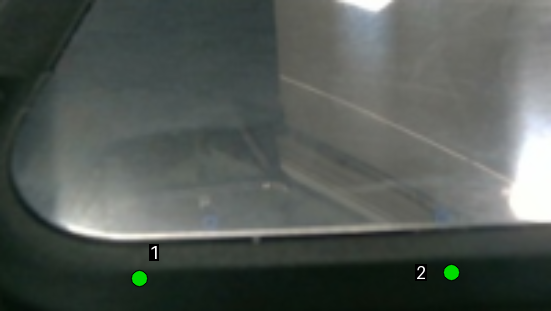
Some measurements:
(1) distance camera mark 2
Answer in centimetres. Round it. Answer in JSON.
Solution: {"value_cm": 6}
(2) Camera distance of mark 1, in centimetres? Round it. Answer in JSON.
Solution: {"value_cm": 6}
